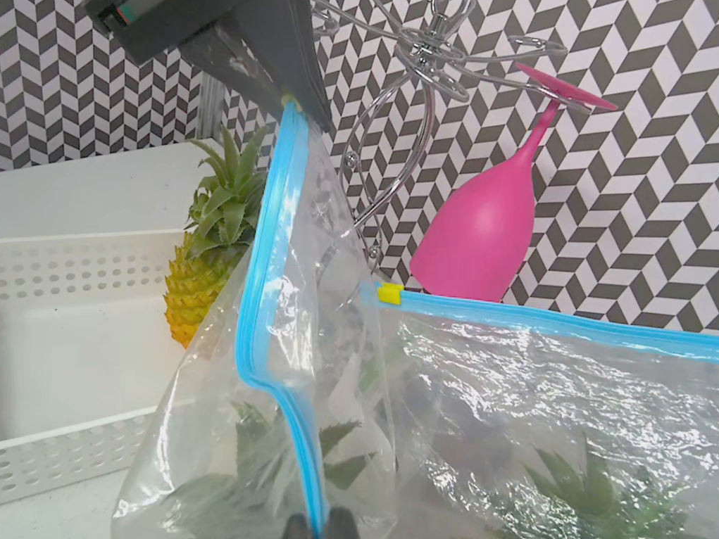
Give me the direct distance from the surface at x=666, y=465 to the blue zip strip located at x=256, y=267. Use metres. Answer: I get 0.178 m.
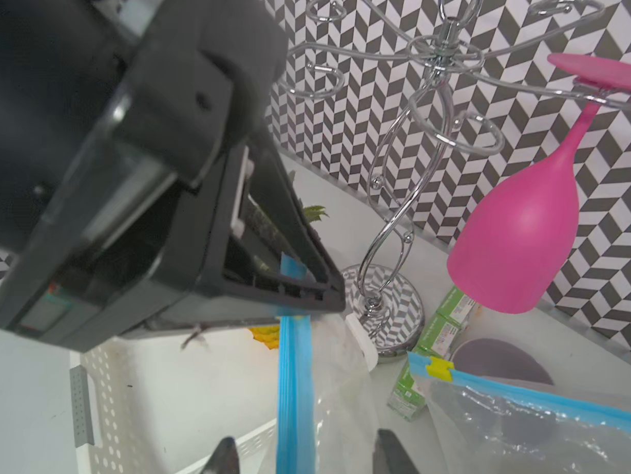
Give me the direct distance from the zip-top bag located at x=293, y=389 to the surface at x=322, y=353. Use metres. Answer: I get 0.019 m.
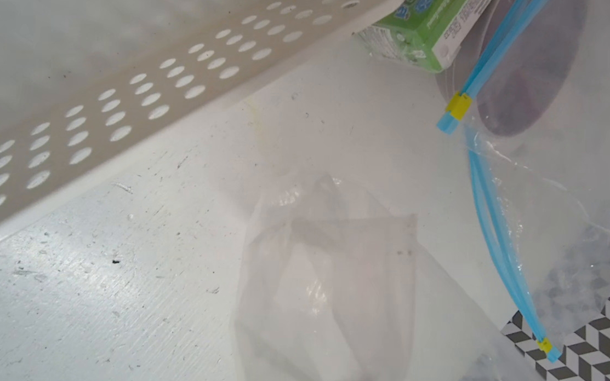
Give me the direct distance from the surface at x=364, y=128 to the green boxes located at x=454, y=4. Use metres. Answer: I get 0.107 m.
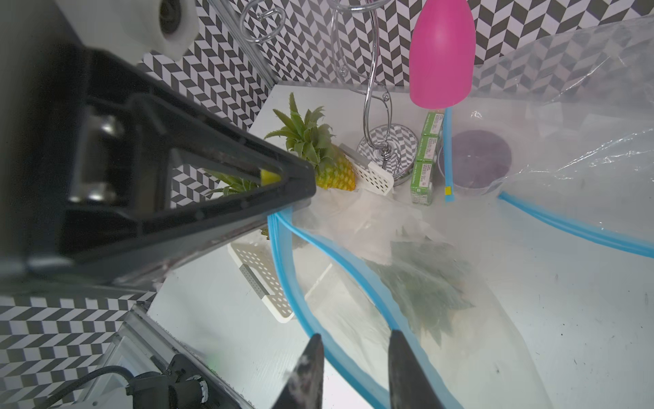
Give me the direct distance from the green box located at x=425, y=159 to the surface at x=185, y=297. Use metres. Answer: I get 0.606 m.
